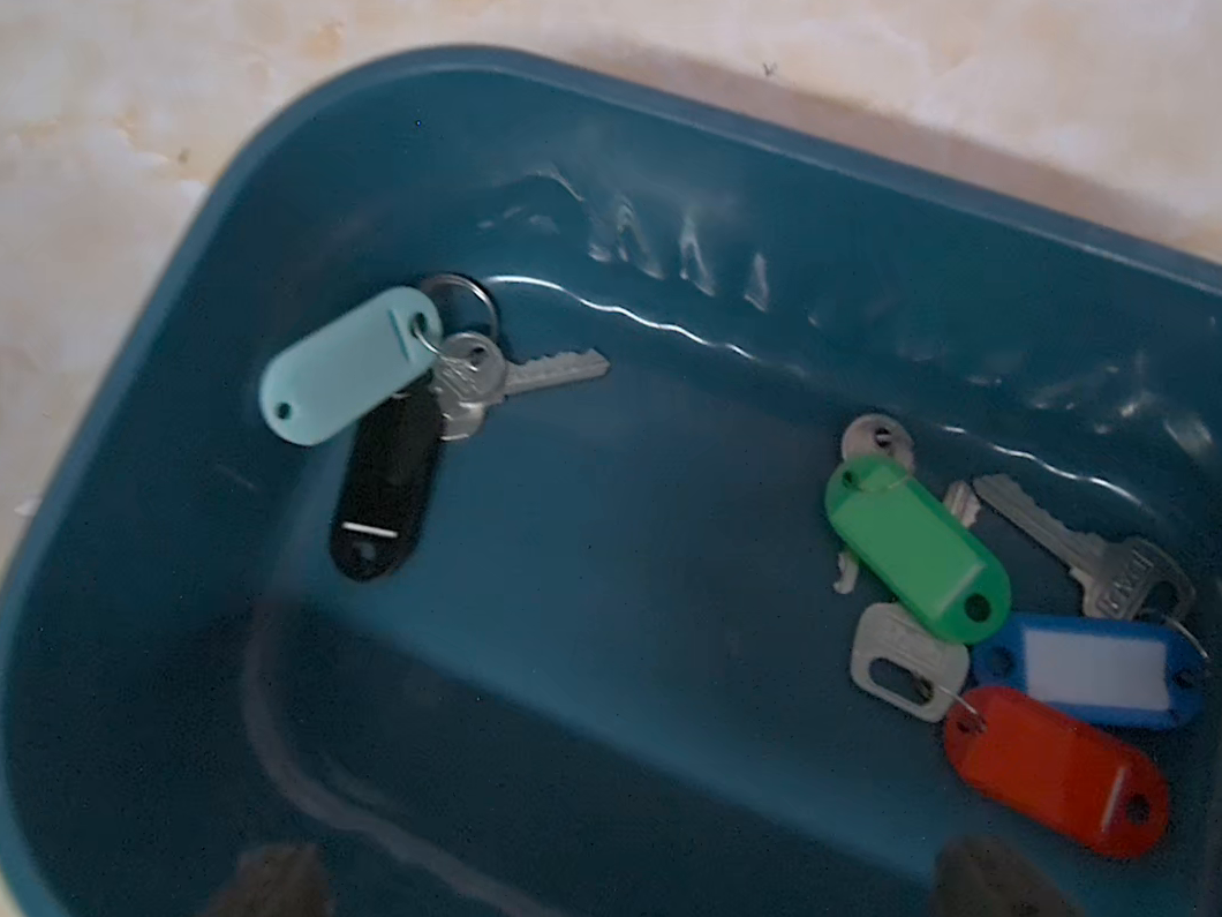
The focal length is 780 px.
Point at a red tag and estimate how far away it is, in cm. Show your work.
Pixel: (1056, 769)
Edge pixels: (1032, 818), (1081, 721)
Apparent size = √((1081 - 1032)² + (818 - 721)²) = 109 px
Actual size ≈ 2.2 cm
Depth = focal length × actual size / apparent size = 780 × 2.2 / 109 = 15.7 cm
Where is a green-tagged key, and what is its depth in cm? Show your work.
Pixel: (895, 524)
Edge pixels: (884, 582), (952, 514)
Apparent size = √((952 - 884)² + (582 - 514)²) = 96 px
Actual size ≈ 2.2 cm
Depth = focal length × actual size / apparent size = 780 × 2.2 / 96 = 17.9 cm
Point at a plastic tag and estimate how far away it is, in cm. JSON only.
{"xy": [1110, 673], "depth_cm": 17.3}
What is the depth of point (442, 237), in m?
0.189
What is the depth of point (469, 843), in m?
0.177
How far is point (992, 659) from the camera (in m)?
0.180
